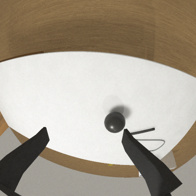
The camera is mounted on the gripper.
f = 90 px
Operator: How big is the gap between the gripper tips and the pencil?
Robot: 301 mm
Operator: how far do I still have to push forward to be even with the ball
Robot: 133 mm
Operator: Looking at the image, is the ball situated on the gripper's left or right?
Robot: right
